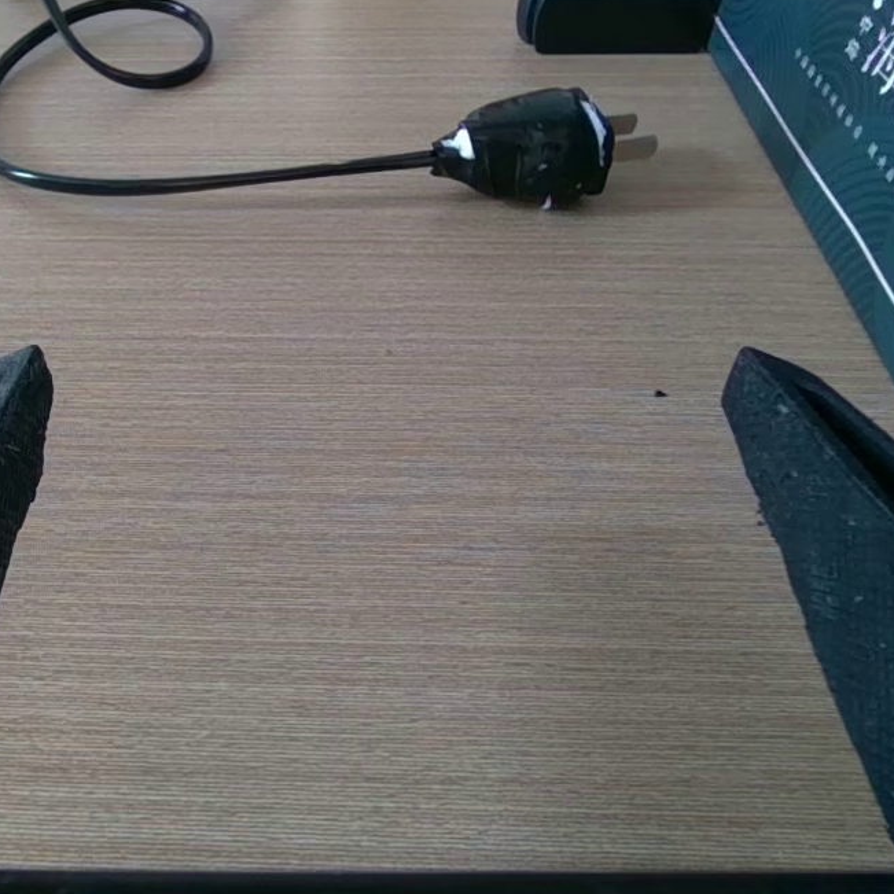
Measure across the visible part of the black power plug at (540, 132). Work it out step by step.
Physical span ~ 2.9 cm
Endpoints: (534, 92), (552, 206)
Span in pixels = sqrt((552 - 534)**2 + (206 - 92)**2) = 115 px
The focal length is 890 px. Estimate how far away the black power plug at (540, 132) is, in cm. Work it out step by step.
Depth = focal length * physical span / span in pixels = 890 * 2.9 / 115 = 22.4 cm
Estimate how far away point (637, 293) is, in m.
0.208
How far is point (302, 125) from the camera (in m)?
0.266
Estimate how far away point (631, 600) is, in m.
0.150
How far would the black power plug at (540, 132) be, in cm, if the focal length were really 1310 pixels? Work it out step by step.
Depth = focal length * physical span / span in pixels = 1310 * 2.9 / 115 = 33.0 cm
